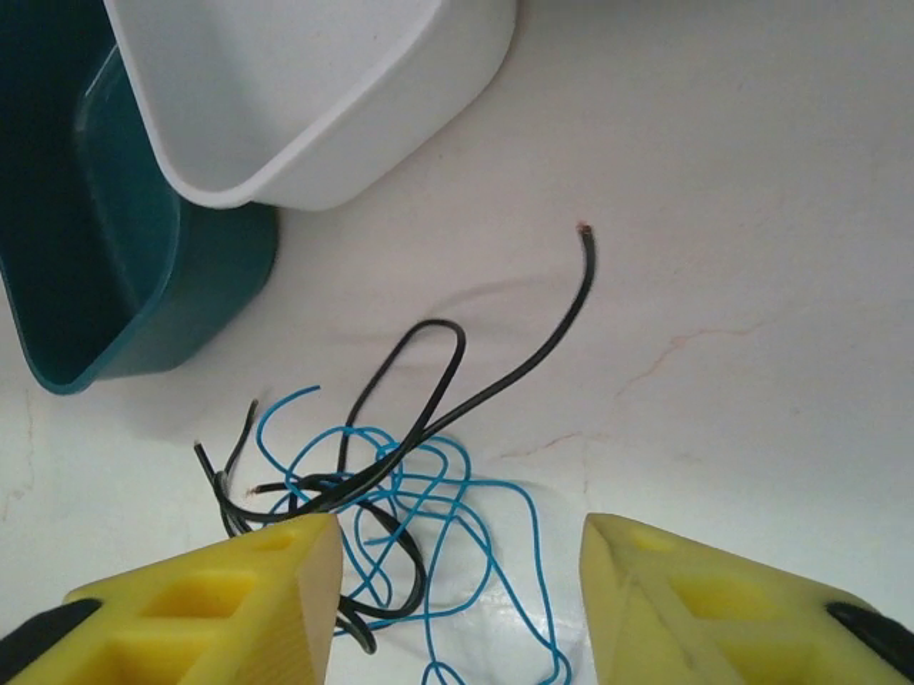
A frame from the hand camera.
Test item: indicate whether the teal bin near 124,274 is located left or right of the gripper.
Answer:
Left for the teal bin near 124,274.
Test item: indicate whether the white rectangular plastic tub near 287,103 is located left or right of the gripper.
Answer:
Left for the white rectangular plastic tub near 287,103.
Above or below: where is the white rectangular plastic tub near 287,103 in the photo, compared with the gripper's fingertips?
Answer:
The white rectangular plastic tub near 287,103 appears above the gripper's fingertips in the photo.
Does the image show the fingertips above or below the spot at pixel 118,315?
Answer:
In the image, the fingertips are below the spot at pixel 118,315.
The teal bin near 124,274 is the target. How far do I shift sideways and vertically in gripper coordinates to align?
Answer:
Shift 22.0 centimeters left and 5.2 centimeters down.
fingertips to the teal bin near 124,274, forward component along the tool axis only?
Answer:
27.5 centimeters more.
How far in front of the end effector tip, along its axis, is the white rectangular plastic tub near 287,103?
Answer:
Approximately 23.9 centimeters.
